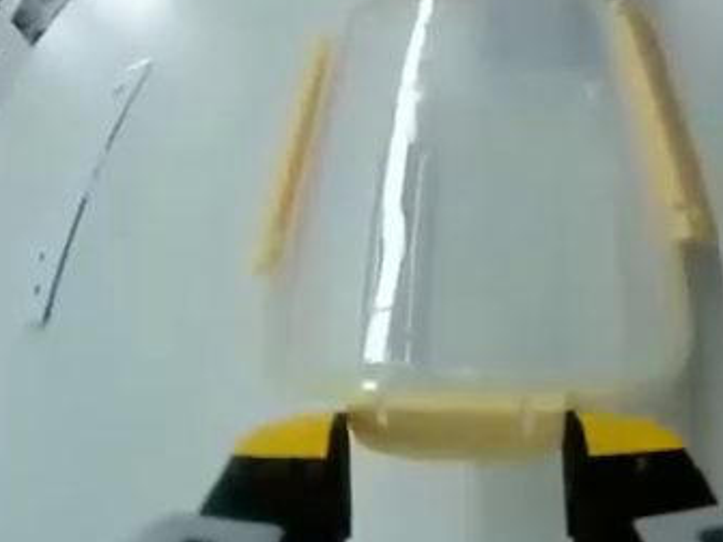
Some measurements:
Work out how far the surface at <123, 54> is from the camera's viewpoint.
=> around 48 centimeters
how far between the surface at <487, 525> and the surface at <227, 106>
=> around 34 centimeters
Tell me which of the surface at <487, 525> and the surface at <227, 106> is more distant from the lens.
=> the surface at <227, 106>
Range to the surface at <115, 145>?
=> around 39 centimeters
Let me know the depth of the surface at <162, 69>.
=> around 41 centimeters
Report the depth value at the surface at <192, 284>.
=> around 28 centimeters
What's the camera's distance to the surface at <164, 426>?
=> around 25 centimeters
